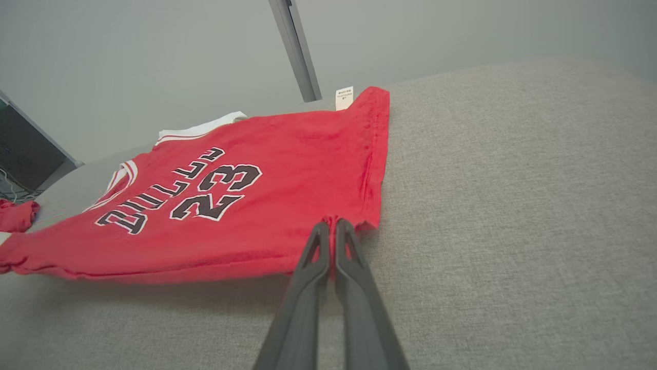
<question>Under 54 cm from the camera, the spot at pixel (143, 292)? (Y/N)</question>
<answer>Y</answer>
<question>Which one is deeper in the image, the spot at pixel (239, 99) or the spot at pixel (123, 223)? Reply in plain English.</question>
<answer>I'd go with the spot at pixel (239, 99).</answer>
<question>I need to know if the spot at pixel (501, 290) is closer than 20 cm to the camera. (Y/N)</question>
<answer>Y</answer>
